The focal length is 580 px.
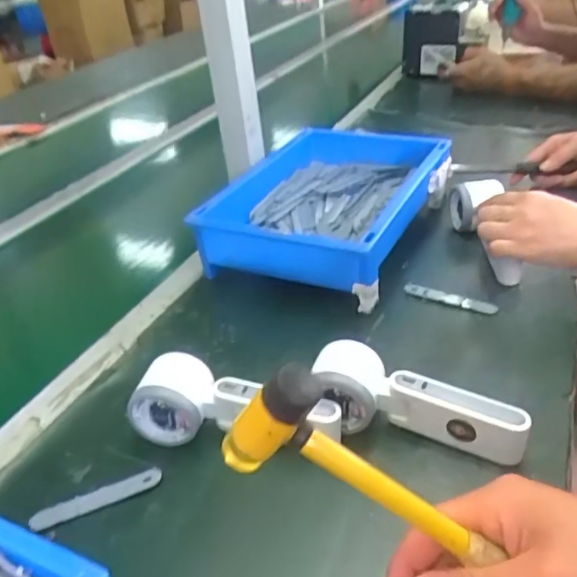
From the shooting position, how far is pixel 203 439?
469mm

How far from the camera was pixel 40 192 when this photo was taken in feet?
4.573

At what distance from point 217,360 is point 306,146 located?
0.395 m

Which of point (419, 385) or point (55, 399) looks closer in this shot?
point (419, 385)

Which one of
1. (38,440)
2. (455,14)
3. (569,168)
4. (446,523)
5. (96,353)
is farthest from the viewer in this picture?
(455,14)

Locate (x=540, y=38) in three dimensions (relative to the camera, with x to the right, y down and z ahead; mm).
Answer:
(635, -631, 1467)

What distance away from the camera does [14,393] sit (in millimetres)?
1784

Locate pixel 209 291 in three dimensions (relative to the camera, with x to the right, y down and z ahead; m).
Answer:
(-0.088, 0.004, 0.650)

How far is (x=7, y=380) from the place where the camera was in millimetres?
1721

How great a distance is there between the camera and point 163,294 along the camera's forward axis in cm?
66.2

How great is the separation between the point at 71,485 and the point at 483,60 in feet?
4.039

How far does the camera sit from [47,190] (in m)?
1.419

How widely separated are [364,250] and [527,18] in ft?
4.075

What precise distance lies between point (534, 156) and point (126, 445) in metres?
0.662

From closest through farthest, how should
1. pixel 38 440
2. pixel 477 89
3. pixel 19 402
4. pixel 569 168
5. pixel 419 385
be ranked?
pixel 419 385 → pixel 38 440 → pixel 569 168 → pixel 477 89 → pixel 19 402

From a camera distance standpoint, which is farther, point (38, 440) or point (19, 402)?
point (19, 402)

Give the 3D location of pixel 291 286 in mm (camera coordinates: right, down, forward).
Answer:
(4, -2, 618)

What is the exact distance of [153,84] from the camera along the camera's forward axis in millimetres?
2050

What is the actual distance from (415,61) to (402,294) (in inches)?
45.13

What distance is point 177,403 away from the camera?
0.450 meters

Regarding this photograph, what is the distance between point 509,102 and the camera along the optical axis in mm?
1223

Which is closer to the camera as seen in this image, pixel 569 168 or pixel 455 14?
pixel 569 168

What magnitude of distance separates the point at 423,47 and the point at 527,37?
0.257 m
